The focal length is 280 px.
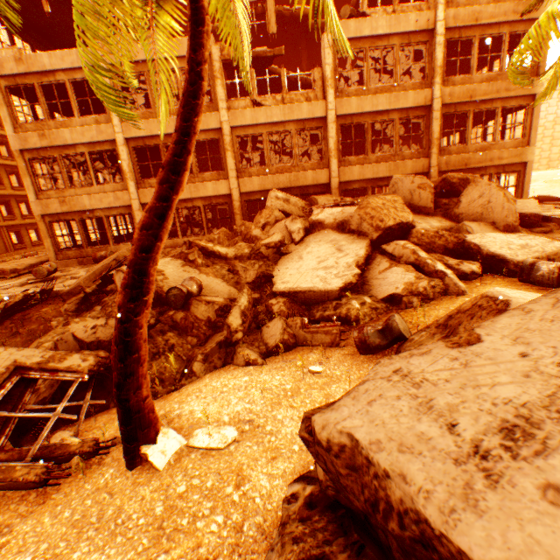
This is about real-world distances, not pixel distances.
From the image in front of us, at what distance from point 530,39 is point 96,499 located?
1718 centimetres

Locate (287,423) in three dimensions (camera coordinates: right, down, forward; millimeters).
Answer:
(96, 1850, 3600)

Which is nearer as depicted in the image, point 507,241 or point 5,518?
point 5,518

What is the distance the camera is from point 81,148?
44.0 feet

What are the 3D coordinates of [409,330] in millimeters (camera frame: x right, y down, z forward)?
(2413, 941, 5234)

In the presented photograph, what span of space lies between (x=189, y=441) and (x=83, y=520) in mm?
1086

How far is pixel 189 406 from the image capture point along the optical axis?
4.03 m

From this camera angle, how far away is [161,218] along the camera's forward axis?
118 inches

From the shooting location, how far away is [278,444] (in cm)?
324

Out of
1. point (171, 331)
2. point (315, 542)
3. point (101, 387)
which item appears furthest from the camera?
point (171, 331)

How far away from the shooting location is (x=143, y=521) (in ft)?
8.09

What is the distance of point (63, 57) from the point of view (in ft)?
40.3

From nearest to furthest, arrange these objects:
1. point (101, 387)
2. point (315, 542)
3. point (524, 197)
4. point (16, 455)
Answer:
1. point (315, 542)
2. point (16, 455)
3. point (101, 387)
4. point (524, 197)

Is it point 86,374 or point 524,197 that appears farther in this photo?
point 524,197

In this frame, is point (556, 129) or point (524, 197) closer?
point (524, 197)

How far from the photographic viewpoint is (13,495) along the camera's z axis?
9.64 ft

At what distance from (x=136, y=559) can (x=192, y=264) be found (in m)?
6.81

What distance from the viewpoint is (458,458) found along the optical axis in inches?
45.9

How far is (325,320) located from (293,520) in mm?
4553

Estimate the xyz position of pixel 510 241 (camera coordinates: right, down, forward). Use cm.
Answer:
(581, -98, 705)

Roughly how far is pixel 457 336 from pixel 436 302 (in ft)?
16.5

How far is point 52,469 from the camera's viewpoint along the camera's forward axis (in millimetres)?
2916

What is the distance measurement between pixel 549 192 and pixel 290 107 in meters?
34.1
